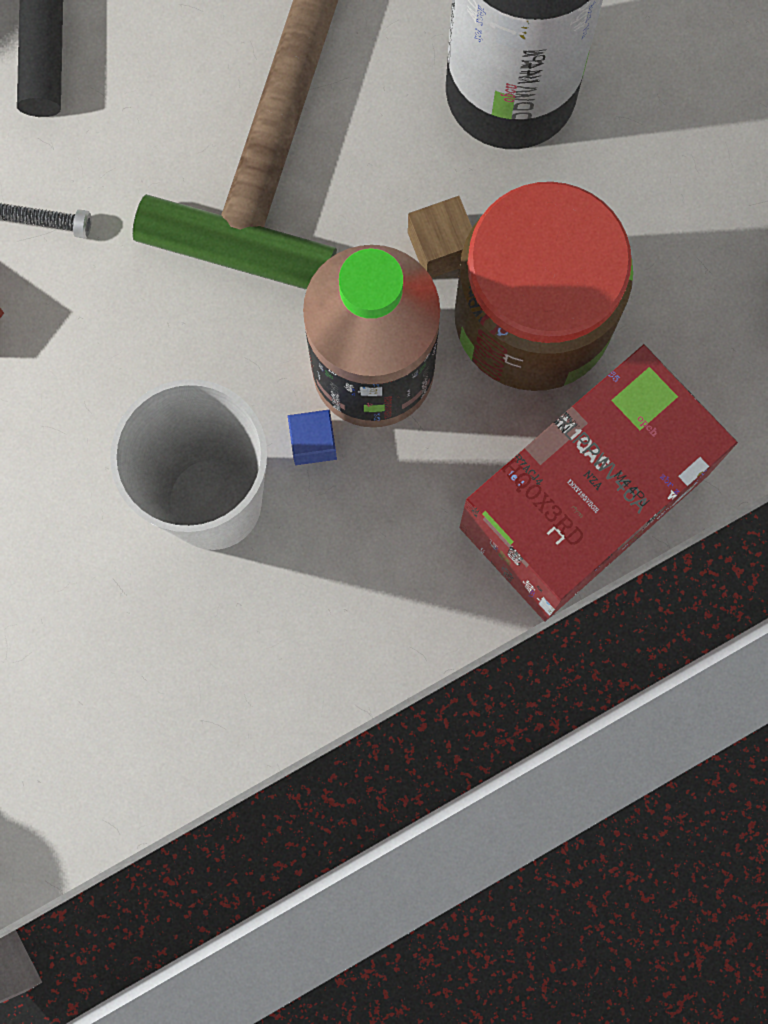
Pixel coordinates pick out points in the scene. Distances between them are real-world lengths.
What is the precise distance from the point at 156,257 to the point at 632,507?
1.010 feet

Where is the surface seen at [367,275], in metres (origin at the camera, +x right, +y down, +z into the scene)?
(-0.008, -0.110, 0.754)

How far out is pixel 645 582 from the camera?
175.4cm

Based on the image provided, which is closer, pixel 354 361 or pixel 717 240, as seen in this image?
pixel 354 361

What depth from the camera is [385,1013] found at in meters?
1.667

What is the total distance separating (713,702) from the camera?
421 millimetres

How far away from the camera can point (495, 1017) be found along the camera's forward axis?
1.666 m

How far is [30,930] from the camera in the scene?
1684mm

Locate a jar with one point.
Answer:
(542,285)

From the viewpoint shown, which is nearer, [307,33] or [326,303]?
[326,303]

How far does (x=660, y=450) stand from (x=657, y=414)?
1.9 centimetres

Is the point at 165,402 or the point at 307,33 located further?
the point at 307,33

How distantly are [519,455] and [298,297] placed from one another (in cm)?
17.8

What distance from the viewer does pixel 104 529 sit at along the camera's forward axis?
0.880 meters

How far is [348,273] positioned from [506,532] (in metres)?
0.150

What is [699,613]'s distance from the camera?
5.733 ft

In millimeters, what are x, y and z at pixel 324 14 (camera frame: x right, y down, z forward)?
(-34, -281, 916)

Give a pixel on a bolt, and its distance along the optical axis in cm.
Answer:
(49, 218), 90.3 cm

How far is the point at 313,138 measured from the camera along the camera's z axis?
0.924 m
